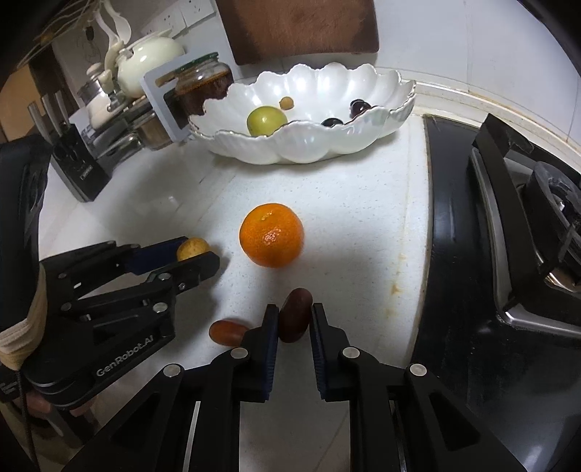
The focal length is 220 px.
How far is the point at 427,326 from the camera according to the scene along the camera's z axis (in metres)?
0.112

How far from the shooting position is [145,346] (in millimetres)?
73

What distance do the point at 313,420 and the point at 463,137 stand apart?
13.68 inches

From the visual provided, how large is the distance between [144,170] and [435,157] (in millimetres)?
487

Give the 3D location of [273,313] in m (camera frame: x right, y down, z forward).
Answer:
(-0.010, 0.032, 0.110)

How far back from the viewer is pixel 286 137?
15.6cm

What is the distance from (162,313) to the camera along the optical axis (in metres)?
0.084

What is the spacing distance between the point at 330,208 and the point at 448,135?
0.689ft

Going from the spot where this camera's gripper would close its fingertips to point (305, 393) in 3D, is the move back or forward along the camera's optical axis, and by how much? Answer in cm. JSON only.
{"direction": "back", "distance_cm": 1.8}

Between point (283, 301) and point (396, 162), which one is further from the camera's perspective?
point (396, 162)

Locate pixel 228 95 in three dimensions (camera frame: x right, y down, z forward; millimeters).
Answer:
(-104, -247, 287)

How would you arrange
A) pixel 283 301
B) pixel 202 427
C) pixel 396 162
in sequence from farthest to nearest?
1. pixel 396 162
2. pixel 283 301
3. pixel 202 427

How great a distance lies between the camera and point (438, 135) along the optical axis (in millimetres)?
217

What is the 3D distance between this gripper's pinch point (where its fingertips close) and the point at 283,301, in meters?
0.021

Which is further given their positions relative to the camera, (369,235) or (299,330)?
(369,235)

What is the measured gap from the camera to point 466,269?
0.408 ft

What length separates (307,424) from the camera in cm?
10.0

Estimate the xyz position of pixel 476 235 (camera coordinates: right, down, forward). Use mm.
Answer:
(146, -11, 135)

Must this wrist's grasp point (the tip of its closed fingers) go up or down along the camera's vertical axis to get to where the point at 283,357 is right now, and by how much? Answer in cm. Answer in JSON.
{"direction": "down", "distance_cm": 3.0}

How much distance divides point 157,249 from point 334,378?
0.469 ft

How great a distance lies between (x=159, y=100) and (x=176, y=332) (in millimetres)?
373

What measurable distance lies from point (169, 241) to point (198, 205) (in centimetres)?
9.2

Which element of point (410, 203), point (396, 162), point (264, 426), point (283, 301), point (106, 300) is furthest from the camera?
point (396, 162)

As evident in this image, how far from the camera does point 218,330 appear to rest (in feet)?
0.432

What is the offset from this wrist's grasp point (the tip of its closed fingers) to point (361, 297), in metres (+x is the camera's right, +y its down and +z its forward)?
(0.042, -0.006, 0.009)

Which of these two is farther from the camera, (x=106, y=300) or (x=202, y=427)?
(x=106, y=300)

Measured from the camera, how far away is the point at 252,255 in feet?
0.489
